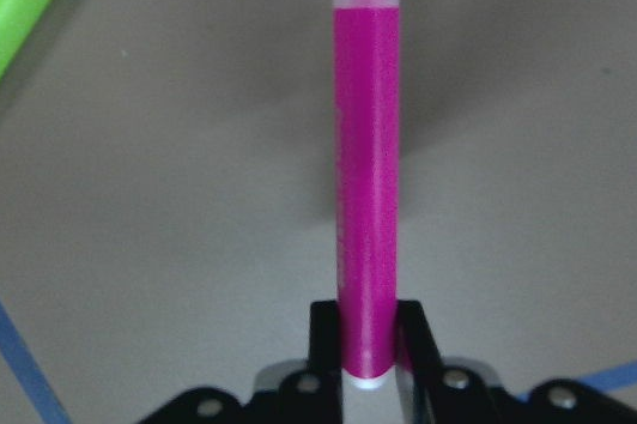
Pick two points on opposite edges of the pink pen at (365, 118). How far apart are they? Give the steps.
Physical span ≈ 1.4 cm
Edges: (337, 118), (398, 118)
Apparent span = 398 − 337 = 61 px
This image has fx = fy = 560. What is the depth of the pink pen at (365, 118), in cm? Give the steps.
Distance from the camera = focal length × physical span ÷ apparent span = 560 × 1.4 ÷ 61 = 12.9 cm
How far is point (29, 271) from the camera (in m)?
0.187
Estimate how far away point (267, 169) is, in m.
0.175
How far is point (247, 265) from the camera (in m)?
0.185
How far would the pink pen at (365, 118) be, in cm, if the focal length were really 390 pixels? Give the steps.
Distance from the camera = focal length × physical span ÷ apparent span = 390 × 1.4 ÷ 61 = 9.0 cm
